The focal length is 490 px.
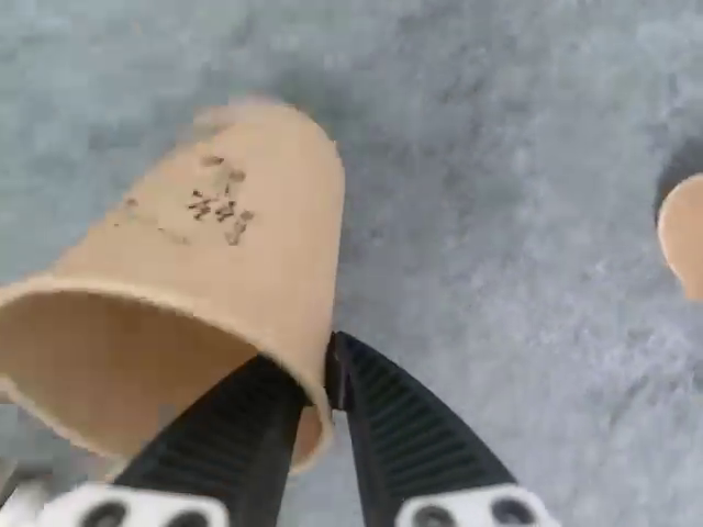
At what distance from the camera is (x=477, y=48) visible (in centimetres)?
20.3

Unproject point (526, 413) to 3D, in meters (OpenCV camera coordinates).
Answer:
(0.079, 0.071, 0.237)

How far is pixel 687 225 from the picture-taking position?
23.4cm

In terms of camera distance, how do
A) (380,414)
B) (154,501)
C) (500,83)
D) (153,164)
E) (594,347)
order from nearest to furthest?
(154,501)
(380,414)
(153,164)
(500,83)
(594,347)

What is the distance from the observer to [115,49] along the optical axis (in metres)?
0.178

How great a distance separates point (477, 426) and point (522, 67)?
0.161 m

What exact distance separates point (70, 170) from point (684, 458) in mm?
319

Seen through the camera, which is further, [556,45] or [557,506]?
[557,506]

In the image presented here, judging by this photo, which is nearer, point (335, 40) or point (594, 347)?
point (335, 40)

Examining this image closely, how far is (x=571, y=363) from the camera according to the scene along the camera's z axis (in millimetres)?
238

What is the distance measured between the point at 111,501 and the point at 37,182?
147mm

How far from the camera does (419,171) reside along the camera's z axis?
0.682 ft

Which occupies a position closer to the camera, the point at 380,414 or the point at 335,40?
the point at 380,414

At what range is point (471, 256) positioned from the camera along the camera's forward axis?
219mm

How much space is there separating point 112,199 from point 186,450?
0.129 meters

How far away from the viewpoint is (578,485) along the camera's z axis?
0.250 meters

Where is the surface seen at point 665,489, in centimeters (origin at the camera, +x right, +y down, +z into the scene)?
(16.1, 11.9, 26.2)

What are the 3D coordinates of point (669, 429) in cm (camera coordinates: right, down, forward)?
(15.9, 8.6, 25.7)

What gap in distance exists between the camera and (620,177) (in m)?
0.229

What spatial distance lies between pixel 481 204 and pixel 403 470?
0.151 meters

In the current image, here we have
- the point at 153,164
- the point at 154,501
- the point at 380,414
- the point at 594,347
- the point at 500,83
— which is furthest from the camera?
the point at 594,347

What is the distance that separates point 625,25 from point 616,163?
0.195 ft

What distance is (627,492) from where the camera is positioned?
0.257 meters
